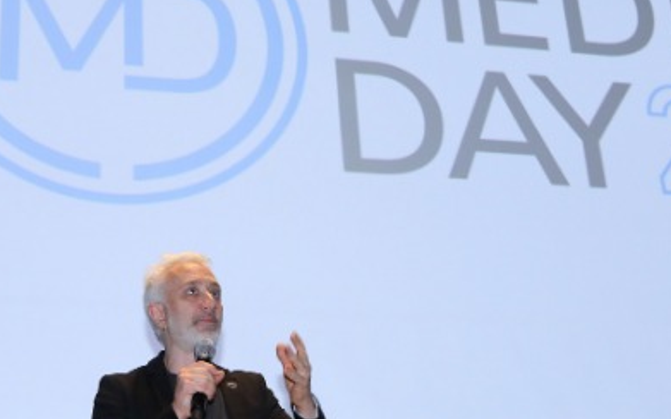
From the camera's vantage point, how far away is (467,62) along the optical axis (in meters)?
3.94

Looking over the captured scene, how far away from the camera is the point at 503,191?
3812 mm

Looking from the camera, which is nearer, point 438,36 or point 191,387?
point 191,387

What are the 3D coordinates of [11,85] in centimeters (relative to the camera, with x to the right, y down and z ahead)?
(-76, -29, 353)

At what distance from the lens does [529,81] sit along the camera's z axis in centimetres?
396

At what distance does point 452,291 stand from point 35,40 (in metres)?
1.16

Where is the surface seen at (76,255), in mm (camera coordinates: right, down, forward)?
(-592, 104, 3430)

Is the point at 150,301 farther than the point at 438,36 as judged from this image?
No

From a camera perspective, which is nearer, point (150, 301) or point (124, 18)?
point (150, 301)

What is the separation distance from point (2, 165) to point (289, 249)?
0.69 metres

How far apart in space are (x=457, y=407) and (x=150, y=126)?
0.99m

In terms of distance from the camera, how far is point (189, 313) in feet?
8.80

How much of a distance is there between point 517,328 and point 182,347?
46.8 inches

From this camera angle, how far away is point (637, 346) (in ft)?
12.2

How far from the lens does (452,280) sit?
366 centimetres

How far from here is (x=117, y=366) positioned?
3.36 m

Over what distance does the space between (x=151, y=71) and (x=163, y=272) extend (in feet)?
3.33

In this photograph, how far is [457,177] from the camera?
3.79m

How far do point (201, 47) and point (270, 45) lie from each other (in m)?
0.18

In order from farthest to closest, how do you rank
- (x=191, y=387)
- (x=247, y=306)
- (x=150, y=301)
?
1. (x=247, y=306)
2. (x=150, y=301)
3. (x=191, y=387)

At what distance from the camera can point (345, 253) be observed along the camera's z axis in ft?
11.8

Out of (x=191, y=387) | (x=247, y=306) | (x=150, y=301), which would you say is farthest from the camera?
(x=247, y=306)

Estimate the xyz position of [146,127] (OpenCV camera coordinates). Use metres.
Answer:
(-0.45, -0.19, 3.58)
